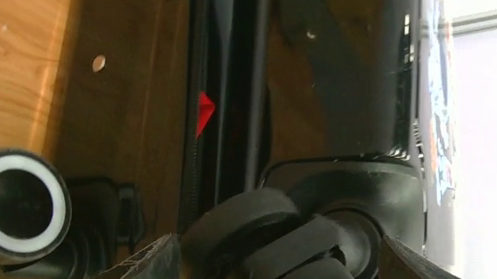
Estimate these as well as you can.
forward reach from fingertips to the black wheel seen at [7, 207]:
0.03 metres
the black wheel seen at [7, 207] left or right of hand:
left
